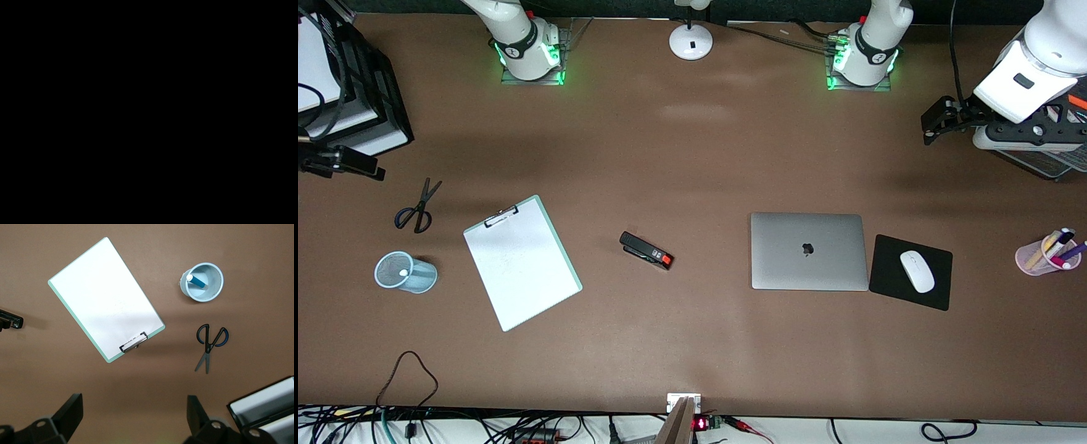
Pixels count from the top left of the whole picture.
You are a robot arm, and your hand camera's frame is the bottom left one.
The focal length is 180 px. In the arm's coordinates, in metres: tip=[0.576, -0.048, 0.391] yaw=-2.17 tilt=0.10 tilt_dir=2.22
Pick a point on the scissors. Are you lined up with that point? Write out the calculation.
Scissors: pixel (208, 348)
Going straight down, the gripper lands at: (147, 327)
Gap right in the picture ≈ 0.191 m
Gap up in the picture ≈ -0.070 m
Picture right, in the arm's axes = (cos(yaw), sin(yaw)) = (cos(-2.17), sin(-2.17)) = (-0.564, -0.826)
Picture up, in the arm's axes = (-sin(yaw), cos(yaw)) = (0.826, -0.564)
Move = gap right × picture right + gap up × picture up = 0.191 × (-0.564, -0.826) + (-0.070) × (0.826, -0.564) = (-0.166, -0.118) m
Target = tip + move = (0.576, -0.048) + (-0.166, -0.118) = (0.410, -0.166) m
Distance to move = √((-0.166)² + (-0.118)²) = 0.204 m
Lined up (within 0.02 m)? 0.204 ≥ 0.02, so no
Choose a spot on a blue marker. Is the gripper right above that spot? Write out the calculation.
Blue marker: pixel (198, 281)
Going straight down, the gripper lands at: (147, 327)
Gap right in the picture ≈ 0.132 m
Gap up in the picture ≈ 0.128 m
Picture right, in the arm's axes = (cos(yaw), sin(yaw)) = (cos(-2.17), sin(-2.17)) = (-0.564, -0.826)
Picture up, in the arm's axes = (-sin(yaw), cos(yaw)) = (0.826, -0.564)
Move = gap right × picture right + gap up × picture up = 0.132 × (-0.564, -0.826) + 0.128 × (0.826, -0.564) = (0.031, -0.181) m
Target = tip + move = (0.576, -0.048) + (0.031, -0.181) = (0.607, -0.229) m
Distance to move = √(0.031² + (-0.181)²) = 0.184 m
Lined up (within 0.02 m)? 0.184 ≥ 0.02, so no
